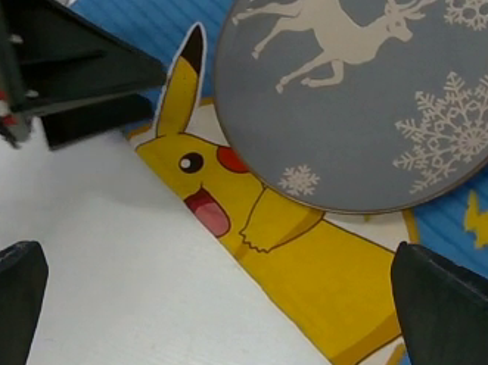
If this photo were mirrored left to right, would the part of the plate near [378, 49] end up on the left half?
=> yes
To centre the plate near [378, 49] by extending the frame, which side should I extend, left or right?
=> right
